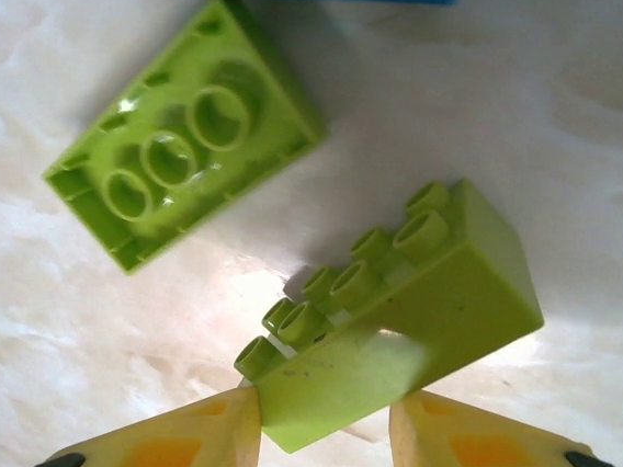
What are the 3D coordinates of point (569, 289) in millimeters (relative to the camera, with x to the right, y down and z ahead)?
(57, 13, 93)

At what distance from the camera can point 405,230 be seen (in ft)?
0.267

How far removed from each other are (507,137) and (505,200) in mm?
13

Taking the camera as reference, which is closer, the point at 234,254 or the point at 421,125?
the point at 421,125

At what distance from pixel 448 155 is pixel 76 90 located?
3.58 inches

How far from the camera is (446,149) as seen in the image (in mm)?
89

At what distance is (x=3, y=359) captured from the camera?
0.172m

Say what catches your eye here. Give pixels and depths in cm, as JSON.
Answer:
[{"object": "table", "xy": [587, 109], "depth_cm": 7.8}, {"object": "lime green brick", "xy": [410, 317], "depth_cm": 7.6}]

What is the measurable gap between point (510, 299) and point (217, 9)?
7.1cm

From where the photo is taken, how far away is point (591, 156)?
8.1 cm

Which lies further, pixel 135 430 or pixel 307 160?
pixel 307 160

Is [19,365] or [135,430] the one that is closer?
[135,430]

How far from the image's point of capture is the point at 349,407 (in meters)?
0.090

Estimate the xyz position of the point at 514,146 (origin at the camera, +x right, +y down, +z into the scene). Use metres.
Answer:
(0.040, -0.017, 0.085)

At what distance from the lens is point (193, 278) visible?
0.408ft

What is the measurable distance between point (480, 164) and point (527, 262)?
0.98 inches

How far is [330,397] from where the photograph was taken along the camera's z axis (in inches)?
3.55

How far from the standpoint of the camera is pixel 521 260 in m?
0.083
